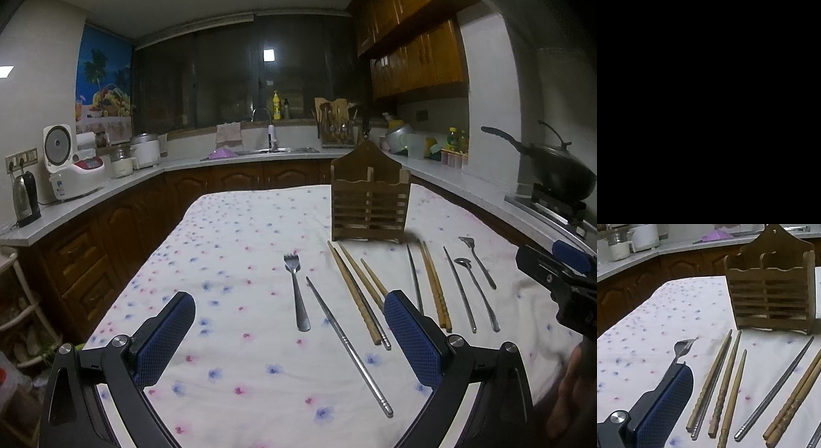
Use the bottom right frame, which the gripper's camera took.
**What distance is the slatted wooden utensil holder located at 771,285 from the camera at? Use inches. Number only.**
14.8

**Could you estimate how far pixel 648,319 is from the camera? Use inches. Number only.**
23.6

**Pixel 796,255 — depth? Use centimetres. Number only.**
38.4

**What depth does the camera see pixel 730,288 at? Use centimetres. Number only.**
42.1

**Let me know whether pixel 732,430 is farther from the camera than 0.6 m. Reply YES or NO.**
NO.

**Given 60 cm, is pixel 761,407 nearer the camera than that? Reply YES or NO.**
YES.

